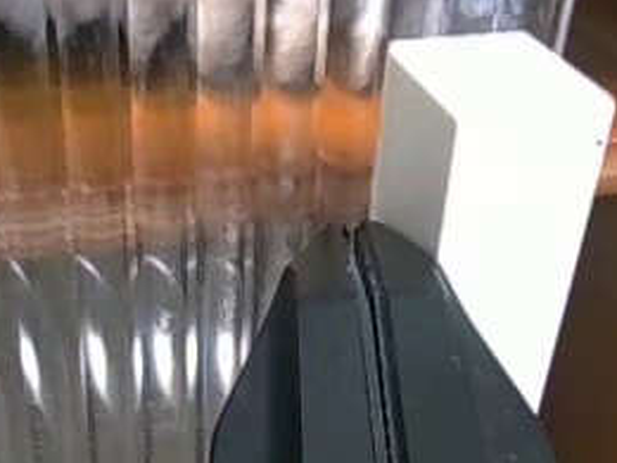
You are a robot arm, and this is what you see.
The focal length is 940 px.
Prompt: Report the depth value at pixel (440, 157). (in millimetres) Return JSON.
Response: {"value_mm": 93}

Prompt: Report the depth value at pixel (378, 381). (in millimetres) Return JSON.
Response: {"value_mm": 76}

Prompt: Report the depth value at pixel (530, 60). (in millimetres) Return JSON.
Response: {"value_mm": 102}

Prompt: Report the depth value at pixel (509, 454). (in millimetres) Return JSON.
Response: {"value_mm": 71}

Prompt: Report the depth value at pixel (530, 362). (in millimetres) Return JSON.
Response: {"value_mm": 106}

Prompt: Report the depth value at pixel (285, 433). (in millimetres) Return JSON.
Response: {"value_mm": 74}

